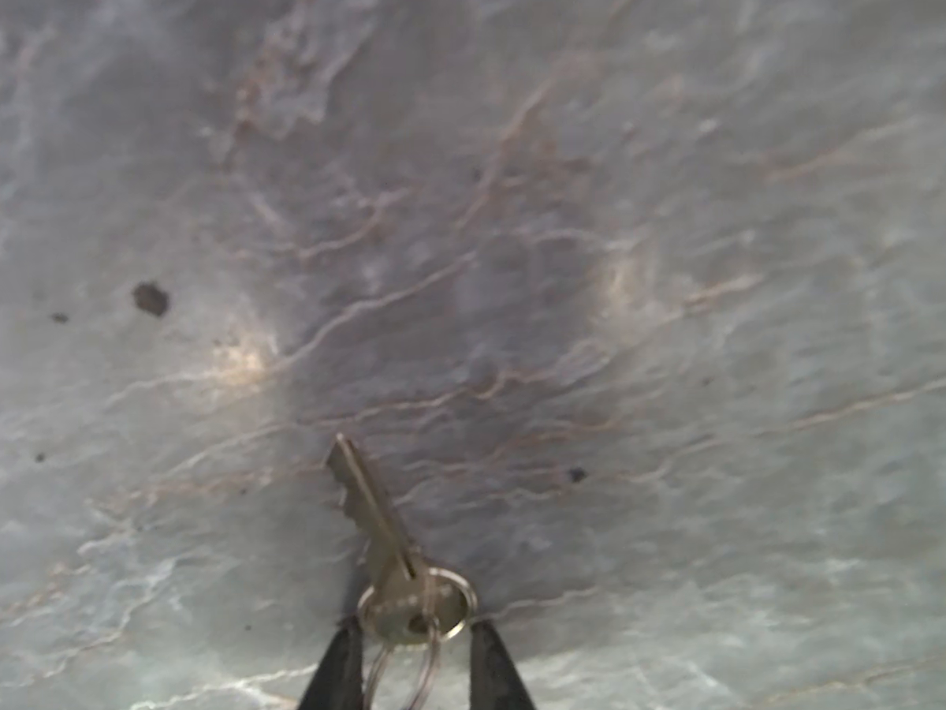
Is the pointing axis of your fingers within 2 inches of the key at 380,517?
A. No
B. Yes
B
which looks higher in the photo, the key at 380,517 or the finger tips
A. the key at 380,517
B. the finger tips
A
